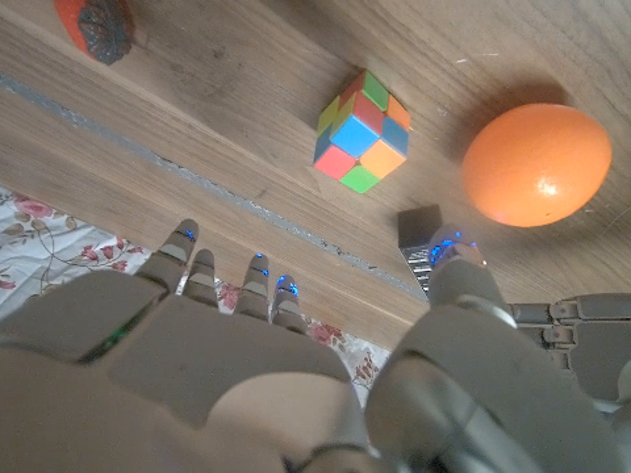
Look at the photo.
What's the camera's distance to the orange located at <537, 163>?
18.7 cm
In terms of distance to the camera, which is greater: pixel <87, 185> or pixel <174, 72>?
pixel <87, 185>
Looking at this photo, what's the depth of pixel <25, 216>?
43.1 cm
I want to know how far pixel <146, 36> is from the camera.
21.3 cm
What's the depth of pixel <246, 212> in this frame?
37.2 cm
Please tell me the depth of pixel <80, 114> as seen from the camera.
28.1 cm
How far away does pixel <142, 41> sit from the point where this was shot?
21.7 cm
